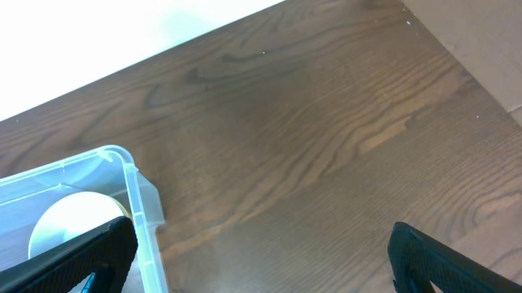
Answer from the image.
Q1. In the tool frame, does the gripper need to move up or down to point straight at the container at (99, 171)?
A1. down

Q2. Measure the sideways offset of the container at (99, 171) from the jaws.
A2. 19.7 centimeters left

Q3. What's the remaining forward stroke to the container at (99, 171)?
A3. 20.6 centimeters

